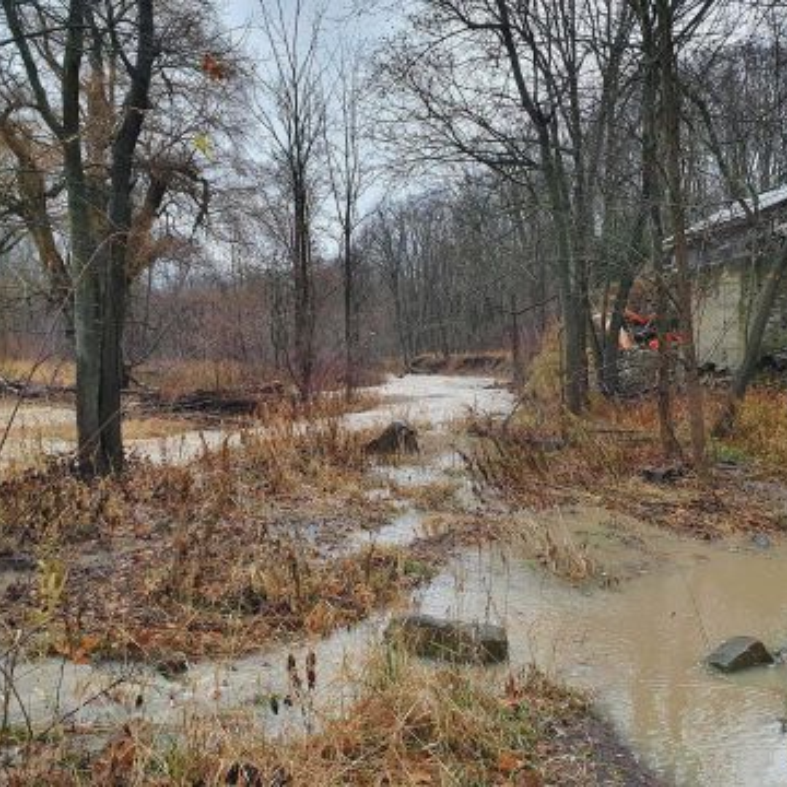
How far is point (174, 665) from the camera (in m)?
4.73
